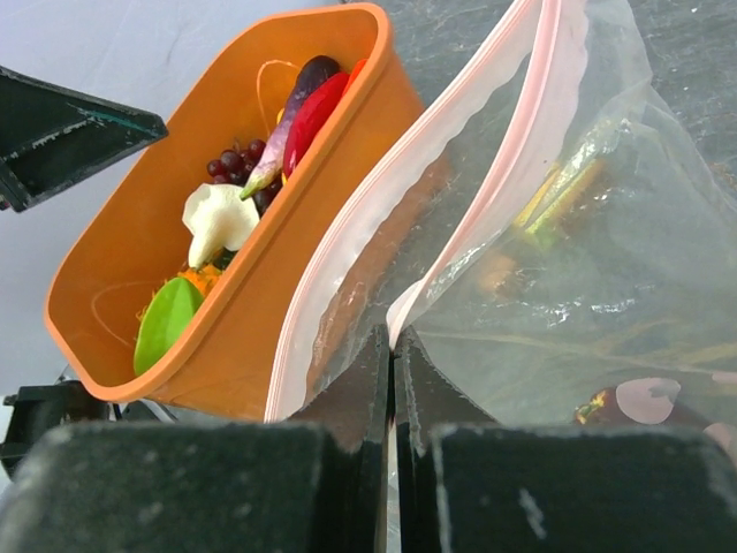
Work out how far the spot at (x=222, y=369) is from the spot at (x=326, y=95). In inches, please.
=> about 10.5 in
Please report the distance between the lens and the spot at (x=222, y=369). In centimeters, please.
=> about 37.5 cm
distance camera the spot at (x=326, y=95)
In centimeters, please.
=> about 47.1 cm
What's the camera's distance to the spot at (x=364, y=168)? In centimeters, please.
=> about 40.5 cm
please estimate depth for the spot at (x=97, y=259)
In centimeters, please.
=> about 53.9 cm
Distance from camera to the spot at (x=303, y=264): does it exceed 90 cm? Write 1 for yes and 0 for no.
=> 0
